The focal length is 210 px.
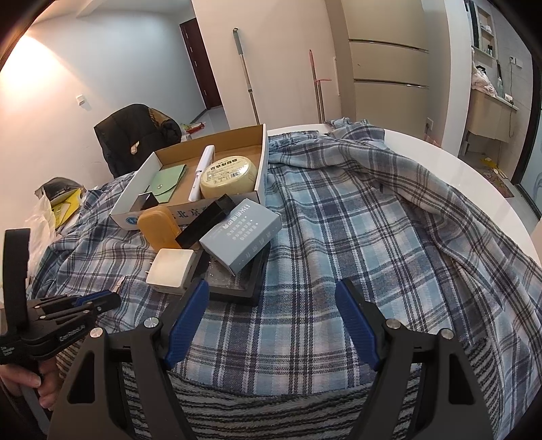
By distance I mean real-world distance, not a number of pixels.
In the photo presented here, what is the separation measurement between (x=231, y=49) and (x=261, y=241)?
5.401 feet

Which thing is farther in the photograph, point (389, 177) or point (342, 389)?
point (389, 177)

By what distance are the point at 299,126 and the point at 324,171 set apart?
0.204 metres

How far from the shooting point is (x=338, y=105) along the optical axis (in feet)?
4.554

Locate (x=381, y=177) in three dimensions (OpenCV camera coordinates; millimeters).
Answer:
(136, -60, 224)

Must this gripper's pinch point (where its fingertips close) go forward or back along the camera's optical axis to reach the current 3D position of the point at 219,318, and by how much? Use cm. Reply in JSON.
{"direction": "forward", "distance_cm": 3.8}

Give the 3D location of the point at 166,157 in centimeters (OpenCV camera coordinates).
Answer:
(-21.4, -14.1, 37.6)

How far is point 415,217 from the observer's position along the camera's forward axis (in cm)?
19.1

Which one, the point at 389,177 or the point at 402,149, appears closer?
the point at 389,177

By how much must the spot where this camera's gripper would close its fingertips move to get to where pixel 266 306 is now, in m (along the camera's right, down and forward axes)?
(-0.004, 0.032, 0.039)

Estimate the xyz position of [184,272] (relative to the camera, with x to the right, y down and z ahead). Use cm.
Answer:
(-8.1, 4.4, 18.2)

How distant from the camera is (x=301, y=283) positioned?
0.583ft

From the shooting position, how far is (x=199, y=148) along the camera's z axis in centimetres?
36.3

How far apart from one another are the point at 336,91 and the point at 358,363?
5.596 ft

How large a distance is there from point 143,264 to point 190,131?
319.3 centimetres

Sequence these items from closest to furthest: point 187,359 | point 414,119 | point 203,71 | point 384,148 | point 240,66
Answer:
point 187,359 → point 384,148 → point 414,119 → point 240,66 → point 203,71

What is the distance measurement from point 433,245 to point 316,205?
14.3 cm

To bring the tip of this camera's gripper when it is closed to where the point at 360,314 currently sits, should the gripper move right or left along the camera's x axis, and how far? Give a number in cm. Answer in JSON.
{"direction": "right", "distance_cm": 3.8}

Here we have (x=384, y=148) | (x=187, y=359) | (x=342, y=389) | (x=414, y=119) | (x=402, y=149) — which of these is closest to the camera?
(x=342, y=389)

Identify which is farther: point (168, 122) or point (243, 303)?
point (168, 122)

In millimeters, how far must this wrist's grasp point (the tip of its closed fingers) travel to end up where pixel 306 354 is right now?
66

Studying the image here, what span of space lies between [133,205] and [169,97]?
10.884ft

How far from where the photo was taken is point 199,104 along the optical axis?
354.6cm

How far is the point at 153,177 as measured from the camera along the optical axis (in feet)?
1.189

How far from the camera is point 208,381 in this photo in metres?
0.127

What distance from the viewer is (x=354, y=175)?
259mm

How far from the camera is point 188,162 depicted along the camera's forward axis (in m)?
0.369
